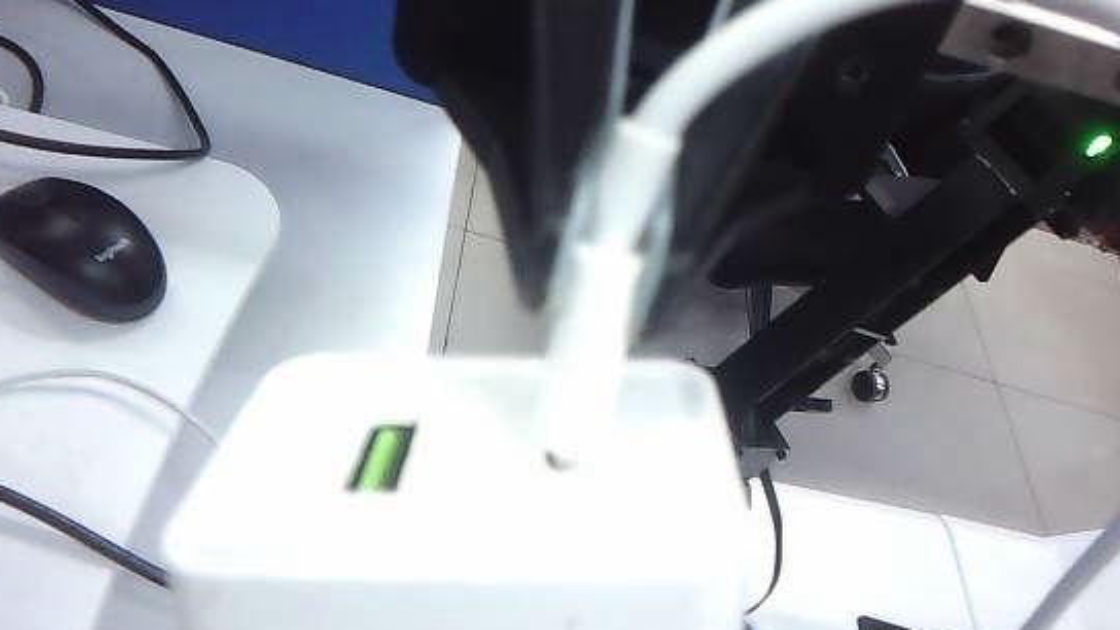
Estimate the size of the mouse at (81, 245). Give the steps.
Real size ≈ 10.5 cm
Opposite edges: (9, 190), (158, 304)
Apparent size = √((158 - 9)² + (304 - 190)²) = 188 px
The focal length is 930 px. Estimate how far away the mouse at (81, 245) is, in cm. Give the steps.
Distance = focal length · real size / apparent size = 930 · 10.5 / 188 = 51.9 cm
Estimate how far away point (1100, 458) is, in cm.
196.5
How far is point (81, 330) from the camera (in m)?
0.51
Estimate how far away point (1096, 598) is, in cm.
69.2
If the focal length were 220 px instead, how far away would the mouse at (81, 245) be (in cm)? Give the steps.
Distance = focal length · real size / apparent size = 220 · 10.5 / 188 = 12.3 cm
